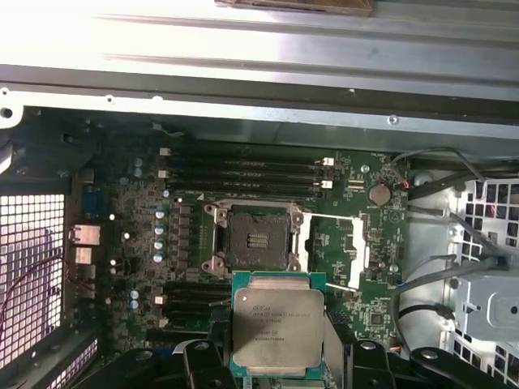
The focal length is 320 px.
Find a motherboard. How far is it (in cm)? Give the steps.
Position in the image: (199, 211)
Endpoints: (109, 243), (403, 232)
Span in the image = sqrt((403 - 109)^2 + (243 - 232)^2) = 294 px
Physical span ≈ 28.4 cm
Depth = focal length * physical span / span in the image = 320 * 28.4 / 294 = 30.9 cm
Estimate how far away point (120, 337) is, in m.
0.308
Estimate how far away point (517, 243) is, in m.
0.254
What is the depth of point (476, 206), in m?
0.303
